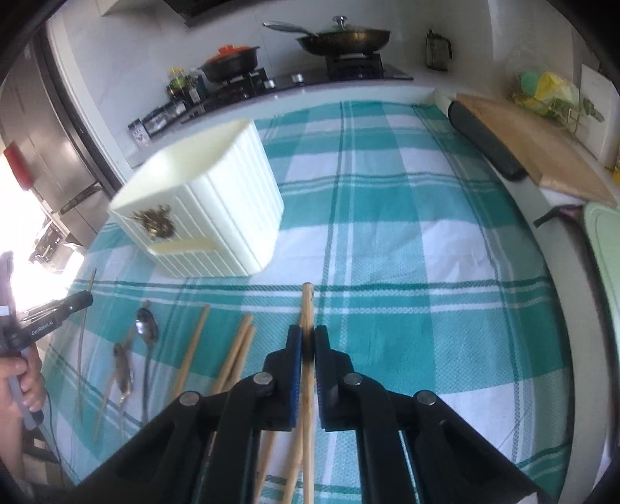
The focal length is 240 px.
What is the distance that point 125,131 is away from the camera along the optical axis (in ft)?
1.975

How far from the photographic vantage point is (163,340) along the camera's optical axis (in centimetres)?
22.4

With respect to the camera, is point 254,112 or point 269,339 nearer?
point 269,339

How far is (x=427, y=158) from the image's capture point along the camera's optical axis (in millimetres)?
304

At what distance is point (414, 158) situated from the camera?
0.309 m

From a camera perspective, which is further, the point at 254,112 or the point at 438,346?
the point at 254,112

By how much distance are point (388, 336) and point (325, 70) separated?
96.0 cm

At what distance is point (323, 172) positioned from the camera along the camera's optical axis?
0.327 meters

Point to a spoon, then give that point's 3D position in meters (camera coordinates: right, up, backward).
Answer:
[146,330], at (-0.180, -0.070, -0.218)

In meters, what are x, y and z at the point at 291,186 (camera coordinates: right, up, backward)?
(-0.021, 0.116, -0.324)

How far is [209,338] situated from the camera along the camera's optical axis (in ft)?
0.704

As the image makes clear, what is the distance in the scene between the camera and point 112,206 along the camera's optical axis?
190 mm

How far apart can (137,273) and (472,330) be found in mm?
428

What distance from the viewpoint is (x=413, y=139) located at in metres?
0.345

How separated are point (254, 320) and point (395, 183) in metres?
0.237

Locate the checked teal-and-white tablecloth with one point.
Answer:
[387, 240]

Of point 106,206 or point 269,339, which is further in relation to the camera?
point 106,206

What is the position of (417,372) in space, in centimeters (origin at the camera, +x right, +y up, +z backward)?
(8.6, -8.0, -15.7)

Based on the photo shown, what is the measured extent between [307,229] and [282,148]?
0.235 m
